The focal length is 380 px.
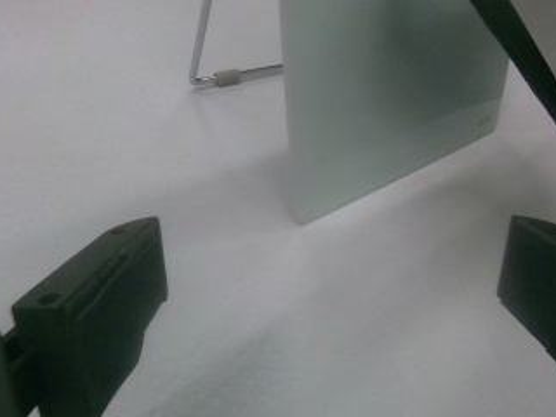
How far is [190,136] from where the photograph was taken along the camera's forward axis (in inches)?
9.45

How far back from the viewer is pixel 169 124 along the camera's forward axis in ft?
0.807

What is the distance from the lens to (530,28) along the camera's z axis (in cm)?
14.0

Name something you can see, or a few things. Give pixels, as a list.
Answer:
- thin metal wire stand (226,77)

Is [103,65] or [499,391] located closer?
[499,391]

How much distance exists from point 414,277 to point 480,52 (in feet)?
0.549

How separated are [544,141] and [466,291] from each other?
204 millimetres

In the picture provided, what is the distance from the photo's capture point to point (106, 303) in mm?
68

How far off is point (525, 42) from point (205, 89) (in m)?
0.206

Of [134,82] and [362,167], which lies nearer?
[362,167]

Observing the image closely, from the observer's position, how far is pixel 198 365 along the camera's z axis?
0.143m

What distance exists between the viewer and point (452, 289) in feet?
0.607

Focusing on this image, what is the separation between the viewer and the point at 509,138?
0.302 metres

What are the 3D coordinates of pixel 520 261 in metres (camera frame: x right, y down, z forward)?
(0.053, 0.012, 0.079)

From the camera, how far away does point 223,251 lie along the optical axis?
0.599ft

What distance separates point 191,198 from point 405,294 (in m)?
0.119

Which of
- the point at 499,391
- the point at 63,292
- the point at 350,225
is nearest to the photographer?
the point at 63,292

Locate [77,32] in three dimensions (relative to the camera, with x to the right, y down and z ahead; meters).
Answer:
(-0.162, -0.142, 0.310)
